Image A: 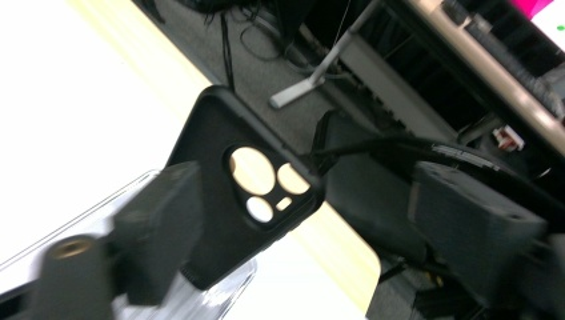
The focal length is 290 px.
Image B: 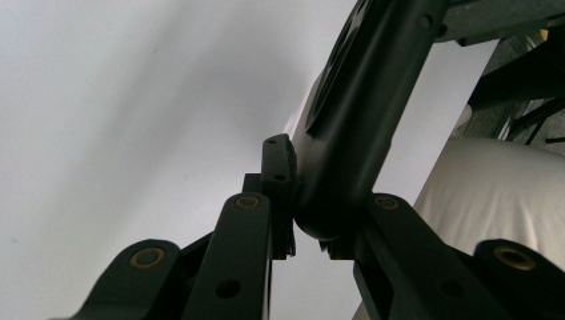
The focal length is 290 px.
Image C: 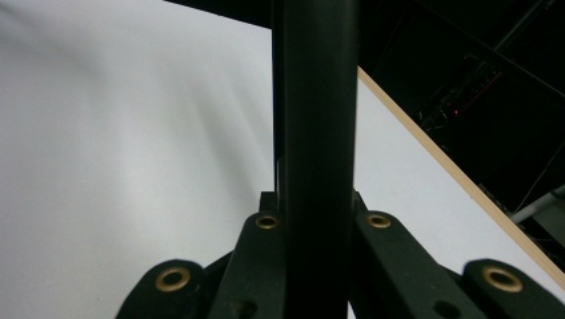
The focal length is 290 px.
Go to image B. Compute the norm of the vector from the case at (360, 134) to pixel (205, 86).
166 mm
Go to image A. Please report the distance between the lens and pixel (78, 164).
246 mm
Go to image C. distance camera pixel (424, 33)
1435 mm
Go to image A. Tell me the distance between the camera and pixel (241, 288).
259 mm
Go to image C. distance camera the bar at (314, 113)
51 mm
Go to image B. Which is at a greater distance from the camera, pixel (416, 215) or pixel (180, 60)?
pixel (180, 60)
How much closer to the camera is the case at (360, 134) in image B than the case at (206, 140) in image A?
72 mm
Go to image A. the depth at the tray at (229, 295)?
250 mm
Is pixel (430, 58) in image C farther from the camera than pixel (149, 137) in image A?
yes
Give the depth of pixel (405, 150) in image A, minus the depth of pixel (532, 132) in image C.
-881 mm
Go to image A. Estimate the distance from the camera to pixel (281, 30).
1688 mm
